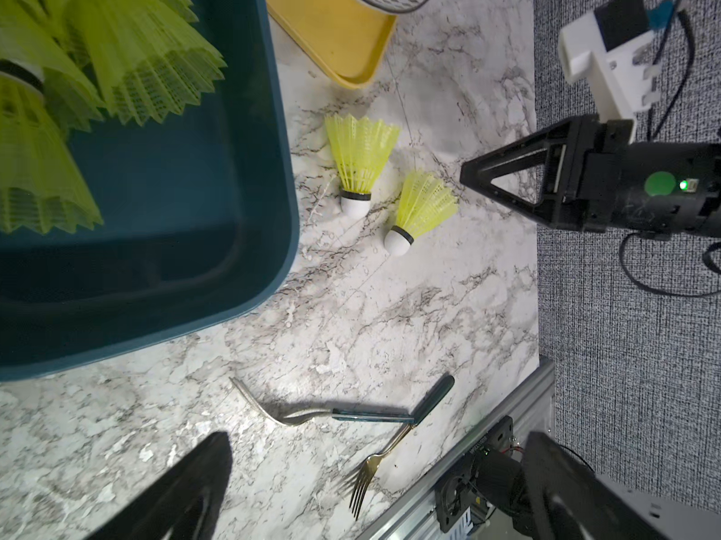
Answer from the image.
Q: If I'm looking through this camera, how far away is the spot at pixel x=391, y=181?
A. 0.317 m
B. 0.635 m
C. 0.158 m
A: A. 0.317 m
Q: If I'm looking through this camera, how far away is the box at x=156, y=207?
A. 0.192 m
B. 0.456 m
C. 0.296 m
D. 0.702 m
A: A. 0.192 m
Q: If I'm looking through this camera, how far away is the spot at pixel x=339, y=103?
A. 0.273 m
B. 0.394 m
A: A. 0.273 m
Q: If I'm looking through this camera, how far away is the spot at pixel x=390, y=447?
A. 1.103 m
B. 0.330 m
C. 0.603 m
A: B. 0.330 m
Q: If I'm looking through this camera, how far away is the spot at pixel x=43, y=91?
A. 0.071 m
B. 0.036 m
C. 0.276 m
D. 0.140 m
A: D. 0.140 m
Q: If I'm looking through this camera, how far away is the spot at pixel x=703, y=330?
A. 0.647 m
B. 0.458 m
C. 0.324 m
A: B. 0.458 m
